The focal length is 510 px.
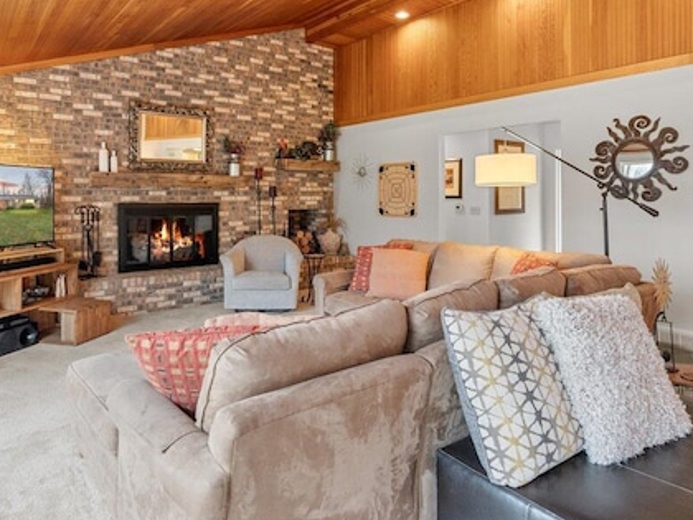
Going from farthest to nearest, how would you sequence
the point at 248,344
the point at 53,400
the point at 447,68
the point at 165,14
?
the point at 447,68
the point at 165,14
the point at 53,400
the point at 248,344

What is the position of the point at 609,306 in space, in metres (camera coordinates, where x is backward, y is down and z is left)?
(-1.94, 0.16, -0.96)

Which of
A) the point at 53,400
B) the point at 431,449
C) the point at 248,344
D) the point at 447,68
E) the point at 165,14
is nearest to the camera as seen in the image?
the point at 248,344

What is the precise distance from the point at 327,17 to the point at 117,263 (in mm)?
3962

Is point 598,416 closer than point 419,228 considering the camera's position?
Yes

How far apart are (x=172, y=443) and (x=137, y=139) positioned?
4852mm

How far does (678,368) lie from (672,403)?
118 centimetres

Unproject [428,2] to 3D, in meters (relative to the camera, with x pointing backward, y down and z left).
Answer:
(-5.73, -2.97, -0.93)

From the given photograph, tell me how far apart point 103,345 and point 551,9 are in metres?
5.30

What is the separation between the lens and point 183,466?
51.9 inches

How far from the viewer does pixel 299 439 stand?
141 centimetres

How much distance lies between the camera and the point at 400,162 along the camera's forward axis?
6.68m

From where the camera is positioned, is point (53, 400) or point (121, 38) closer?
point (53, 400)

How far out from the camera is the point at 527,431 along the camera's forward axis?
1.61 meters

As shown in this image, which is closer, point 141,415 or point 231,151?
point 141,415

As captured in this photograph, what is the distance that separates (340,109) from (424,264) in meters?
3.82

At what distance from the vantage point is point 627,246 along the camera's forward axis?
15.8 ft

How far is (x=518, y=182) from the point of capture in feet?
12.5

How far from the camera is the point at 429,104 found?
623 cm

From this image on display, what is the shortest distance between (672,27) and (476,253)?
8.43 feet

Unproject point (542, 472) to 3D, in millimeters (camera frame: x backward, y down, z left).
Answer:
(-1623, 635, -584)

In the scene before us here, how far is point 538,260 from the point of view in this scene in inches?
149

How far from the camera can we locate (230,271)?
5297 mm
